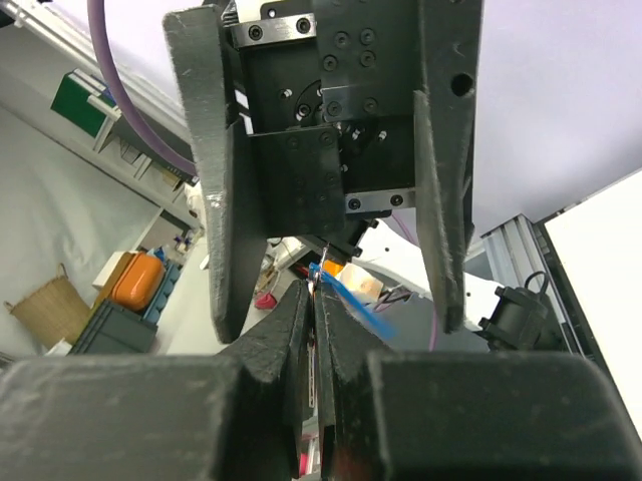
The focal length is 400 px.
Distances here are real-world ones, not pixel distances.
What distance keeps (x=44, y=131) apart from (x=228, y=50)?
3317 mm

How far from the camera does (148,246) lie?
2892 mm

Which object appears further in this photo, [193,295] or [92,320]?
[193,295]

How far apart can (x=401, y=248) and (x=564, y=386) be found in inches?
20.22

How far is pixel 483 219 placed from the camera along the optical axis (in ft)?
2.582

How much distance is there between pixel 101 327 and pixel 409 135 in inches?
88.65

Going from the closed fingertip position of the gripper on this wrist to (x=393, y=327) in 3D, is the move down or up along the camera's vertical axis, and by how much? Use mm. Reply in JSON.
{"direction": "down", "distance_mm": 177}

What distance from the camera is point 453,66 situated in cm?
13.4

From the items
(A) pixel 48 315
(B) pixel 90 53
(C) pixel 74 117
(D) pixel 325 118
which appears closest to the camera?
(D) pixel 325 118

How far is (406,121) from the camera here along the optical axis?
0.584ft

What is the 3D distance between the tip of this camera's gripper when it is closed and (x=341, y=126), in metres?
0.077

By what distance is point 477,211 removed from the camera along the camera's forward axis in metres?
0.775

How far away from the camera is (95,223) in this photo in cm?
270.5

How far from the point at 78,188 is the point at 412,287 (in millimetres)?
2893

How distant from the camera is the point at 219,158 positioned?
0.141 metres

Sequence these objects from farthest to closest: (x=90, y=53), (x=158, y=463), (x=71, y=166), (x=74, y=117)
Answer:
(x=71, y=166)
(x=74, y=117)
(x=90, y=53)
(x=158, y=463)

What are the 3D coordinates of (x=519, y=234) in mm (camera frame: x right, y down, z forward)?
(378, -8, 741)

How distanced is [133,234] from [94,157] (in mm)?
633

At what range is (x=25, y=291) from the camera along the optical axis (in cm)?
219.3

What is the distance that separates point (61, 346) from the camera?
1.907 metres

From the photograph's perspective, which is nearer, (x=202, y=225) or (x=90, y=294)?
(x=90, y=294)

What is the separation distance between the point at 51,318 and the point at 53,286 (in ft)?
0.563

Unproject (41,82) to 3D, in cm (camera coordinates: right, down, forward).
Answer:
(-185.3, -104.7, 260.8)

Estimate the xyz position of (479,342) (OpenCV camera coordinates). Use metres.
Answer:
(0.278, 0.178, 0.679)

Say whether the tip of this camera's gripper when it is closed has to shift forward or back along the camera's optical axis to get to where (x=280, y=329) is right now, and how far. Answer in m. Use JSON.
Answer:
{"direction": "back", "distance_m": 0.055}

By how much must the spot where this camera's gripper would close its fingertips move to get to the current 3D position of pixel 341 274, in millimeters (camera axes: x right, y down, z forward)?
(60, 69, 849)

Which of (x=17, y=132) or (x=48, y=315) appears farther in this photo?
(x=17, y=132)
